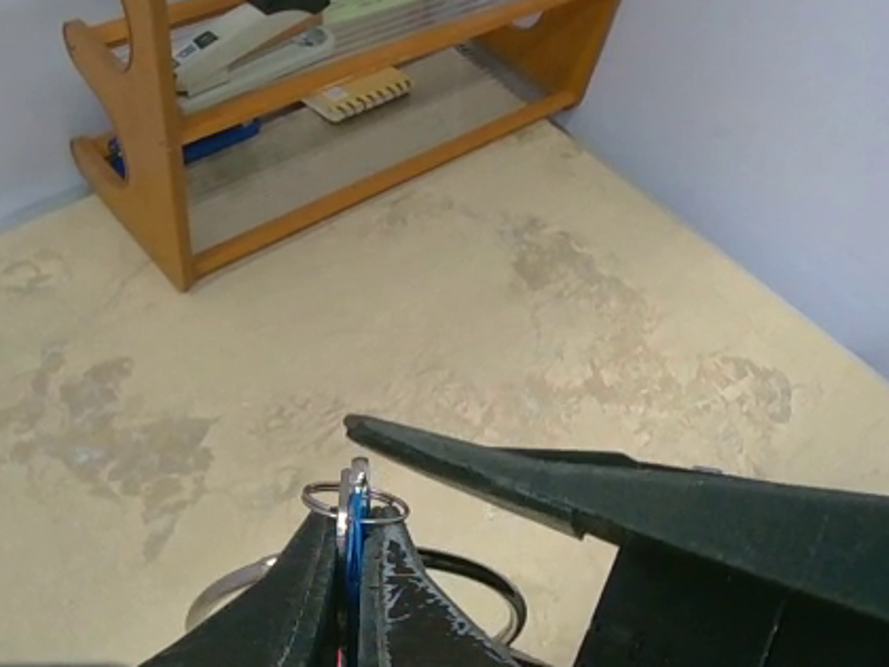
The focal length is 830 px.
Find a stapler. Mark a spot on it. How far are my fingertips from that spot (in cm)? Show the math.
Where the fingertips would meet: pixel (356, 525), depth ≈ 14.8 cm
Stapler: pixel (238, 51), depth ≈ 58.6 cm
Ahead = object depth - fingertip depth = 58.6 - 14.8 = 43.8 cm
Right of the fingertips ≈ -10.9 cm
Down from the fingertips ≈ -26.4 cm
Distance = √(ahead² + right² + down²) = √(43.8² + (-10.9)² + (-26.4)²) = 52.3 cm
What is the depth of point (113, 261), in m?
0.700
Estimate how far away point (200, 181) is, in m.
0.767
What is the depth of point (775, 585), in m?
0.134
